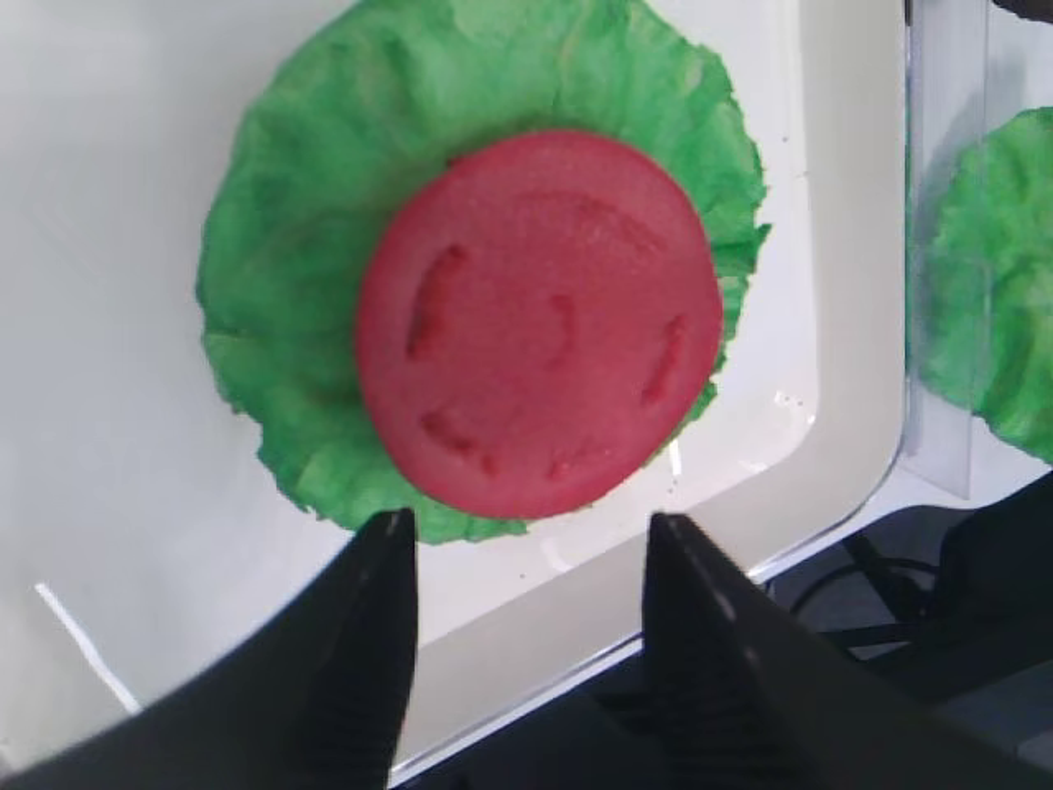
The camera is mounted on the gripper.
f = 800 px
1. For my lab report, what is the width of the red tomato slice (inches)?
3.1 inches
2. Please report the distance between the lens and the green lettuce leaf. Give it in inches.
5.6 inches
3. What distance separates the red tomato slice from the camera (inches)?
6.2 inches
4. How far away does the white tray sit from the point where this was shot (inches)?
6.2 inches
